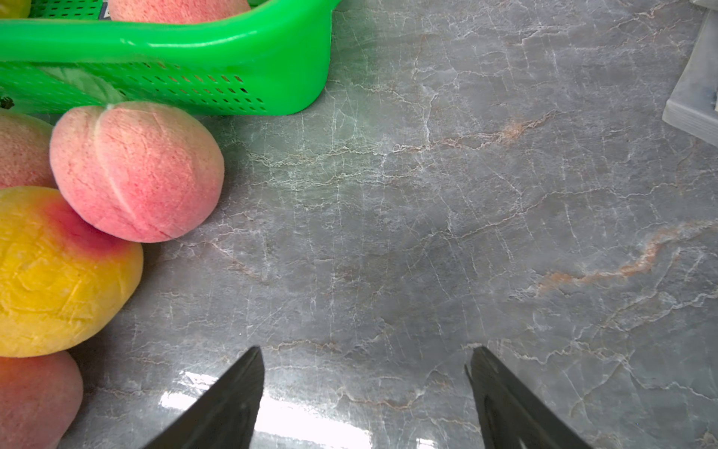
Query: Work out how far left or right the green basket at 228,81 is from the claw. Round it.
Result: Left 3 in.
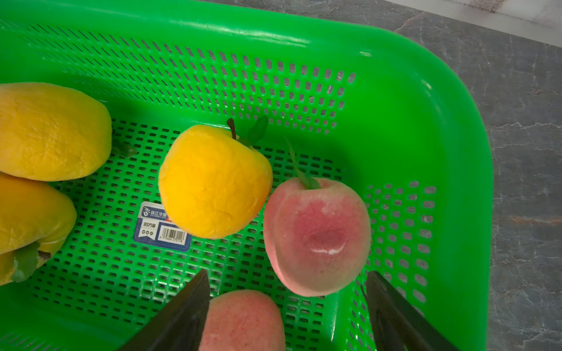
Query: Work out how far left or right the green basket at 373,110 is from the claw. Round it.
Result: Right 2 in.
